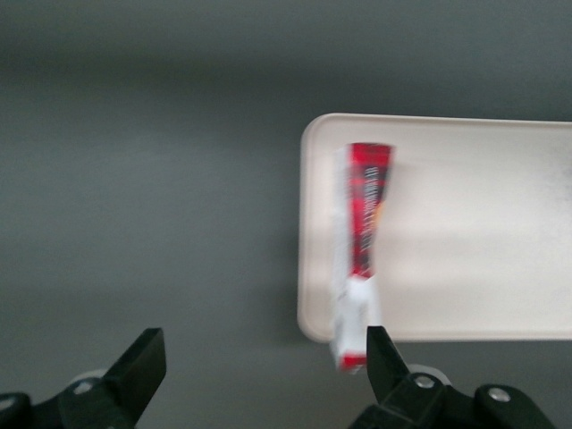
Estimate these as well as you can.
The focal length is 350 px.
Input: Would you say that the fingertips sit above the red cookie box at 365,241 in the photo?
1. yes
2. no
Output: 2
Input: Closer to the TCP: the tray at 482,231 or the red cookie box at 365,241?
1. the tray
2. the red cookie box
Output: 2
